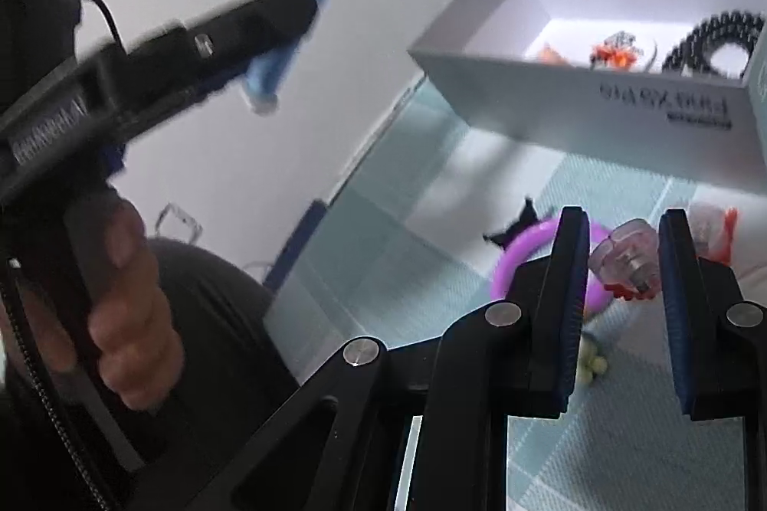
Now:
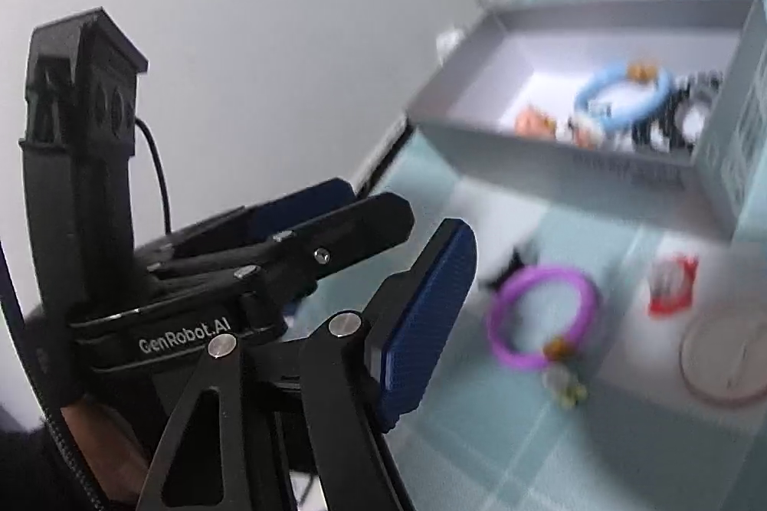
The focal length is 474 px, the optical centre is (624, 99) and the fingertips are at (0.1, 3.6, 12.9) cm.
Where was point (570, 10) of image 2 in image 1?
out of view
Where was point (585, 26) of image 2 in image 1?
out of view
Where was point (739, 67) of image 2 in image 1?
out of view
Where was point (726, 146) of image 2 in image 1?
out of view
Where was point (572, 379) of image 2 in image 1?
[590, 349]
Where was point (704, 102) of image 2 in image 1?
[741, 41]
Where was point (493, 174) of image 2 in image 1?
[505, 120]
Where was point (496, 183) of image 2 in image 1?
[508, 129]
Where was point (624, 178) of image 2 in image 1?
[659, 114]
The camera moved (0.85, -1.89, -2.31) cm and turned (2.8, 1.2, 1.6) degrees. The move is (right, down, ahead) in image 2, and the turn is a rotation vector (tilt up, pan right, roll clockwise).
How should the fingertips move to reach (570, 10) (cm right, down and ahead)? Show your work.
In image 1: out of view, so can't triangulate
Depth by eye ≈ 26.9 cm
Right of the camera ≈ -3.1 cm
Down from the camera ≈ -5.2 cm
From the fingertips = (right, down, depth) - fingertips = (-3.1, -5.2, 26.9) - (0.1, 3.6, 12.9) = (-3.2, -8.8, 14.0) cm
Would closing now pinch that exact spot? no
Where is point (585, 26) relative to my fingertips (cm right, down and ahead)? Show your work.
In image 1: out of view, so can't triangulate
Depth by eye ≈ 27.4 cm
Right of the camera = (x - centre x) · depth / focal length = (585 - 624) · 27.4 / 474 = -2.3 cm
Down from the camera = (y - centre y) · depth / focal length = (26 - 99) · 27.4 / 474 = -4.2 cm
From the fingertips = (right, down, depth) - fingertips = (-2.3, -4.2, 27.4) - (0.1, 3.6, 12.9) = (-2.4, -7.8, 14.5) cm
Would closing now pinch that exact spot? no
